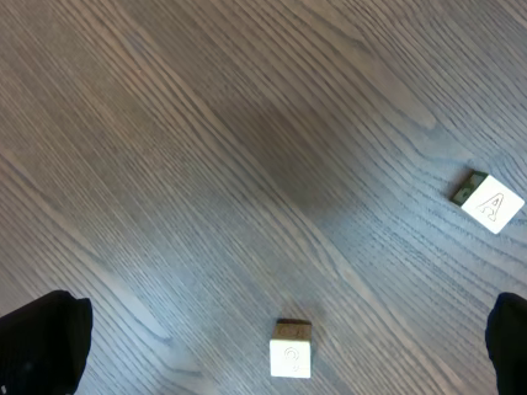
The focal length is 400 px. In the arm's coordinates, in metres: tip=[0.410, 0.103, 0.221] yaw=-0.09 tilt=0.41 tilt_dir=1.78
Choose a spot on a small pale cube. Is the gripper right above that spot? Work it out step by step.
Small pale cube: pixel (289, 343)
Where the gripper would land: (308, 199)
Gap right in the picture ≈ -0.011 m
Gap up in the picture ≈ -0.107 m
Picture right, in the arm's axes = (cos(yaw), sin(yaw)) = (cos(-0.09), sin(-0.09)) = (0.996, -0.090)
Picture up, in the arm's axes = (-sin(yaw), cos(yaw)) = (0.090, 0.996)
Move = gap right × picture right + gap up × picture up = -0.011 × (0.996, -0.090) + (-0.107) × (0.090, 0.996) = (-0.021, -0.106) m
New position = tip + move = (0.410, 0.103) + (-0.021, -0.106) = (0.389, -0.003) m
Length of the move = √((-0.021)² + (-0.106)²) = 0.108 m
Lined up (within 0.02 m)? 0.108 ≥ 0.02, so no
